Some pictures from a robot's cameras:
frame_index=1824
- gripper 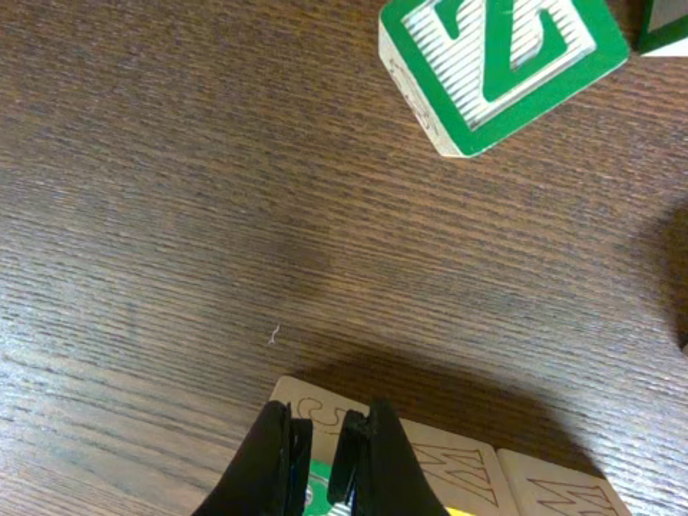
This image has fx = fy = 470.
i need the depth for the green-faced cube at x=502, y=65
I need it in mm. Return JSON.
{"estimate_mm": 80}
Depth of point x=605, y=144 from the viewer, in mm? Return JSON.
{"estimate_mm": 110}
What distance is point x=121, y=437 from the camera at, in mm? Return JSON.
{"estimate_mm": 138}
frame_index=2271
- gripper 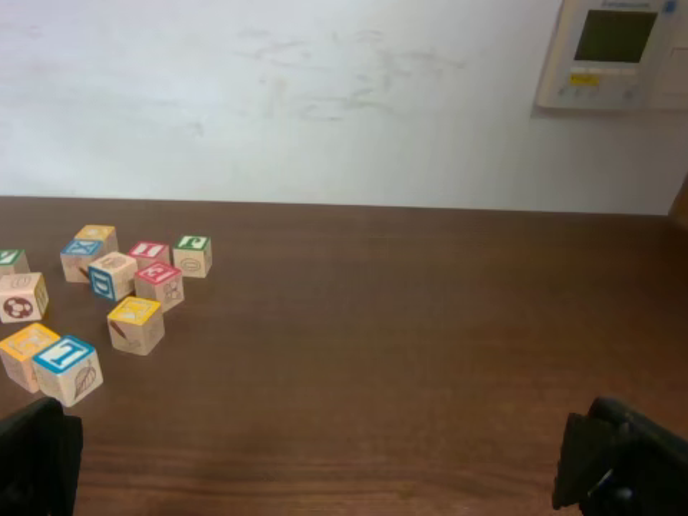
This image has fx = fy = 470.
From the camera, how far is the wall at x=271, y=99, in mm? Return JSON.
{"estimate_mm": 554}
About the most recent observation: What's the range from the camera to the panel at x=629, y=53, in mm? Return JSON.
{"estimate_mm": 575}
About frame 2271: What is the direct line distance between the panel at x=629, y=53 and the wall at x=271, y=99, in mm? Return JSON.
{"estimate_mm": 423}
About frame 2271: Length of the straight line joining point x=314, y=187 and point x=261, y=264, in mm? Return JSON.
{"estimate_mm": 179}
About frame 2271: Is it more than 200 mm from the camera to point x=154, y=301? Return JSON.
{"estimate": true}
